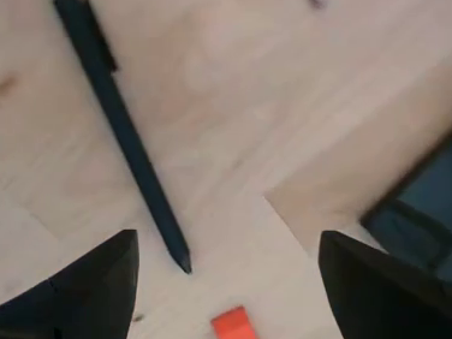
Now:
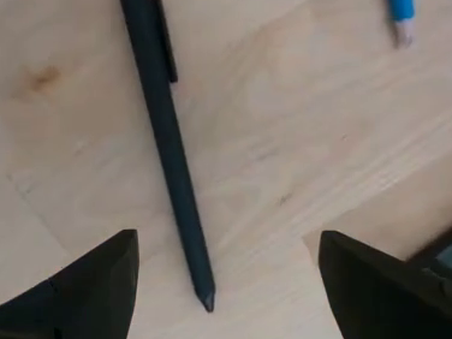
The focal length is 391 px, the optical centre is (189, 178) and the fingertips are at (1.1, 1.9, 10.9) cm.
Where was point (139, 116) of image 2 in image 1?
[92, 105]
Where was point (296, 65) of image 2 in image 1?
[224, 40]
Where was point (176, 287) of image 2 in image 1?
[152, 254]
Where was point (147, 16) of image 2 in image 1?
[81, 17]
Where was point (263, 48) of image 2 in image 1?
[192, 29]
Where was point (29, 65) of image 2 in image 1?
out of view
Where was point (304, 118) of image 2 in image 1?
[242, 85]
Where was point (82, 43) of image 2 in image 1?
[32, 49]
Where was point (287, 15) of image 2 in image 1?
out of view
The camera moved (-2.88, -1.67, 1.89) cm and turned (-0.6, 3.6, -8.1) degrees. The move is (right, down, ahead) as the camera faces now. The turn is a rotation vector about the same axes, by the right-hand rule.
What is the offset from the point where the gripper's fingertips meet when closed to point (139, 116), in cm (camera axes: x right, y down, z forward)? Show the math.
Match in image 1: (92, 105)
Lens distortion: small
With the camera's turn undone = (92, 105) rotated by (0.6, -3.6, 8.1) degrees = (77, 85)
Shift in x = 77 - 139 = -62 px
Pixels from centre = 77 - 189 = -112 px
Depth = (focal length * move right - pixels from centre * move ahead) / shift = (391 * (-2.88) - (-112) * 1.89) / (-62) = (-1126.08 - (-211.68)) / (-62) = -914.4 / (-62) = 14.7 cm
Right of the camera = (x - centre x) * depth / focal length = (139 - 189) * 14.7 / 391 = -1.9 cm
Down from the camera = (y - centre y) * depth / focal length = (116 - 178) * 14.7 / 391 = -2.3 cm
Offset = (right, down, depth) - fingertips = (-1.9, -2.3, 14.7) - (1.1, 1.9, 10.9) = (-3.0, -4.2, 3.8) cm
Between the fingers? no
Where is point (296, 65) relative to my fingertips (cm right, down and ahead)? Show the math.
Match in image 1: (224, 40)
Lens distortion: small
With the camera's turn undone = (224, 40) rotated by (0.6, -3.6, 8.1) degrees = (219, 41)
Shift in x = 219 - 296 = -77 px
Pixels from centre = 219 - 189 = 30 px
Depth = (focal length * move right - pixels from centre * move ahead) / shift = (391 * (-2.88) - 30 * 1.89) / (-77) = (-1126.08 - 56.7) / (-77) = -1182.78 / (-77) = 15.4 cm
Right of the camera = (x - centre x) * depth / focal length = (296 - 189) * 15.4 / 391 = 4.2 cm
Down from the camera = (y - centre y) * depth / focal length = (65 - 178) * 15.4 / 391 = -4.5 cm
Offset = (right, down, depth) - fingertips = (4.2, -4.5, 15.4) - (1.1, 1.9, 10.9) = (3.1, -6.4, 4.5) cm
Between the fingers? no
